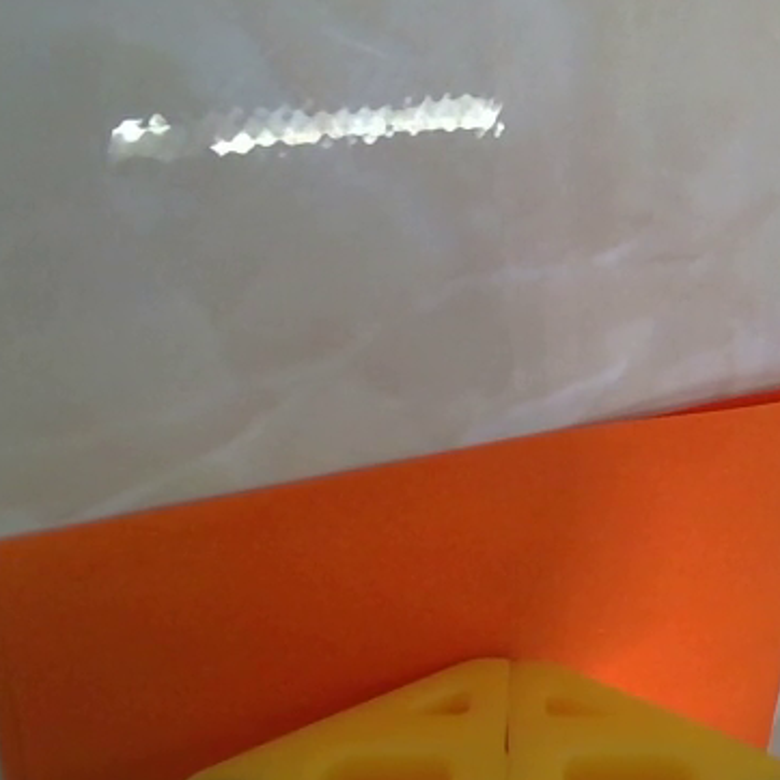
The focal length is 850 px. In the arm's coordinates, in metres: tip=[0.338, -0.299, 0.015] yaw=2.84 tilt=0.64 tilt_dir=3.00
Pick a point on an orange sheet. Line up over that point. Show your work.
Orange sheet: pixel (632, 552)
Spot straight below the gripper: (502, 697)
Gap right in the picture ~ 0.018 m
Gap up in the picture ~ 0.014 m
Picture right, in the arm's axes = (cos(yaw), sin(yaw)) = (cos(2.84), sin(2.84)) = (-0.955, 0.297)
Picture up, in the arm's axes = (-sin(yaw), cos(yaw)) = (-0.297, -0.955)
Move = gap right * picture right + gap up * picture up = 0.018 * (-0.955, 0.297) + 0.014 * (-0.297, -0.955) = (-0.021, -0.008) m
Target = tip + move = (0.338, -0.299) + (-0.021, -0.008) = (0.317, -0.307) m
Length of the move = sqrt((-0.021)**2 + (-0.008)**2) = 0.022 m
Already lined up (within 0.02 m)? 0.022 >= 0.02, so no
